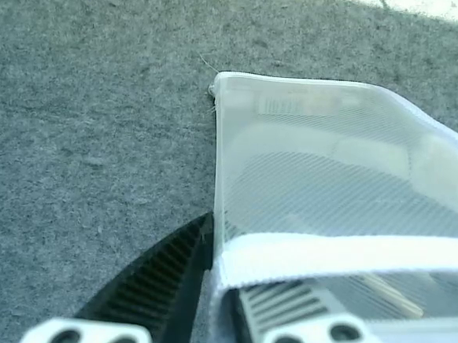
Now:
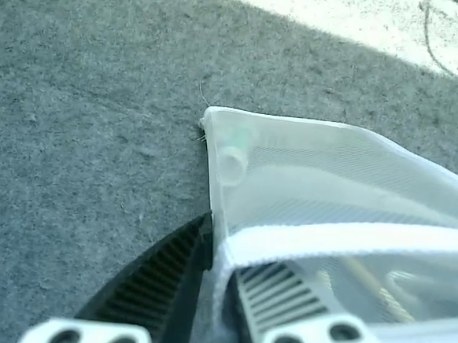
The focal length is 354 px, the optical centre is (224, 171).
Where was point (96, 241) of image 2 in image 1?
[60, 260]
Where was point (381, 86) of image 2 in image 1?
[333, 49]
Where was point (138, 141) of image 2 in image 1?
[84, 151]
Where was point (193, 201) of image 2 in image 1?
[152, 204]
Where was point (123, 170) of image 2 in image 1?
[73, 184]
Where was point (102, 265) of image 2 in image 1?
[71, 283]
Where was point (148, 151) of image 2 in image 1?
[95, 160]
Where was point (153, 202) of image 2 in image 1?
[111, 212]
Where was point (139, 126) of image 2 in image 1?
[82, 135]
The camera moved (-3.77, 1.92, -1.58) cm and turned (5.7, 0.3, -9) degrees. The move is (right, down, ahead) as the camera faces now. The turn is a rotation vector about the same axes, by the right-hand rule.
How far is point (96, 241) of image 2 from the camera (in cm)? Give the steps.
Same point in image 1: (60, 260)
Lens distortion: small
Corrected for the turn = (60, 260) rotated by (-5.7, -0.3, 9) degrees = (38, 271)
Disparity in x = 38 - 96 = -58 px
Pixels from centre = 38 - 224 = -186 px
Depth = (focal length * move right - pixels from centre * move ahead) / disparity = (354 * (-3.77) - (-186) * (-1.58)) / (-58) = (-1334.58 - 293.88) / (-58) = -1628.46 / (-58) = 28.1 cm
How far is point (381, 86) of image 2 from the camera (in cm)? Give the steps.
Same point in image 1: (333, 49)
Lens distortion: small
Corrected for the turn = (333, 49) rotated by (-5.7, -0.3, 9) degrees = (343, 105)
Disparity in x = 343 - 381 = -38 px
Pixels from centre = 343 - 224 = 119 px
Depth = (focal length * move right - pixels from centre * move ahead) / disparity = (354 * (-3.77) - 119 * (-1.58)) / (-38) = (-1334.58 - (-188.02)) / (-38) = -1146.56 / (-38) = 30.2 cm
